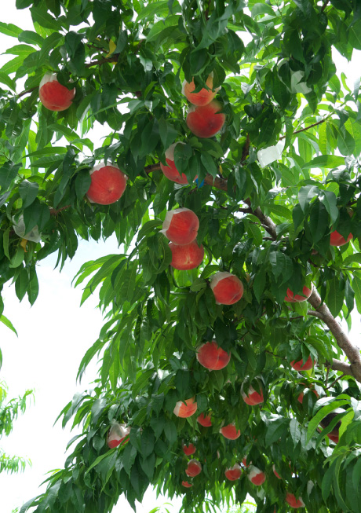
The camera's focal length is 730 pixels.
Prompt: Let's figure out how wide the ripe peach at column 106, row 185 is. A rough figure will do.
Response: 8 cm

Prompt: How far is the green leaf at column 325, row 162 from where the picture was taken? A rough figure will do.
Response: 167 cm

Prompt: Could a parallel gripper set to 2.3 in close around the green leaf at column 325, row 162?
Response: Yes

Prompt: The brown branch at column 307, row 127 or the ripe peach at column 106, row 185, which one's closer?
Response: The ripe peach

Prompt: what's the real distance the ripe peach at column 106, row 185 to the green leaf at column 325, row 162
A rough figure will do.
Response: 51 cm

